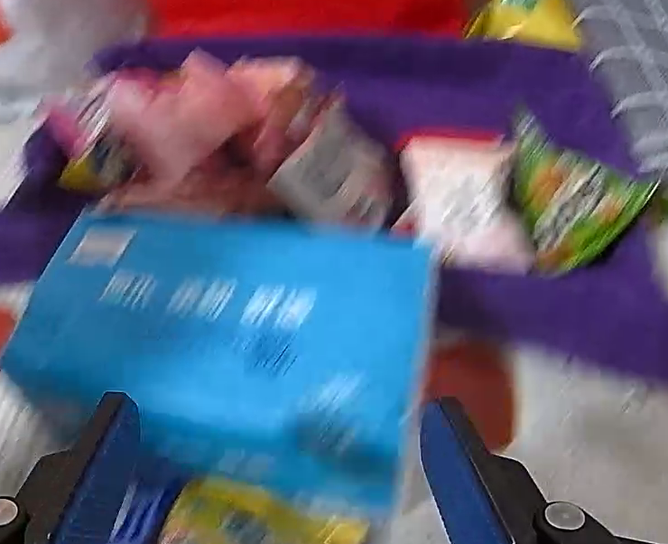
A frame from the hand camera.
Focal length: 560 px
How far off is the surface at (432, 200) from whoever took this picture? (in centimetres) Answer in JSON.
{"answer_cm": 24.9}
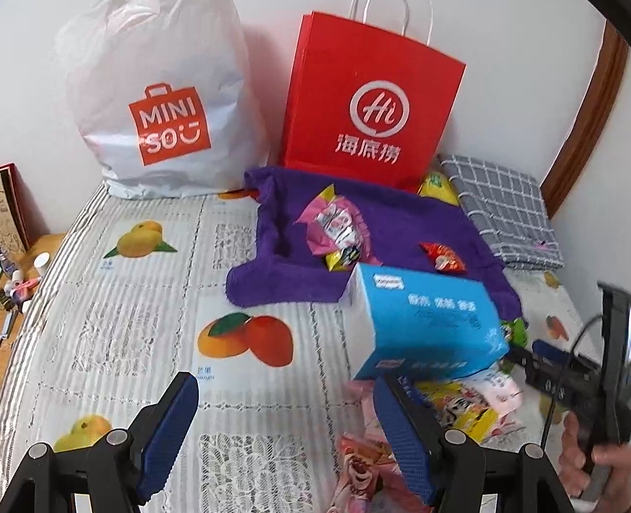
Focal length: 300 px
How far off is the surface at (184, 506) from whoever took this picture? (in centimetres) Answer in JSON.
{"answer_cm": 12.8}
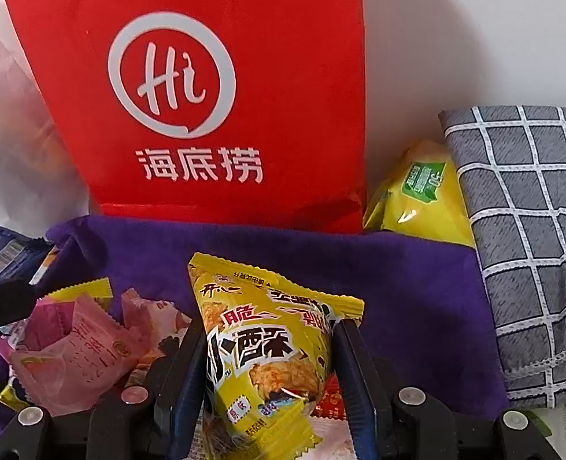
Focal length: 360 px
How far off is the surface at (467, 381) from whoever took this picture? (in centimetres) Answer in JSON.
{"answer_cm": 17.0}
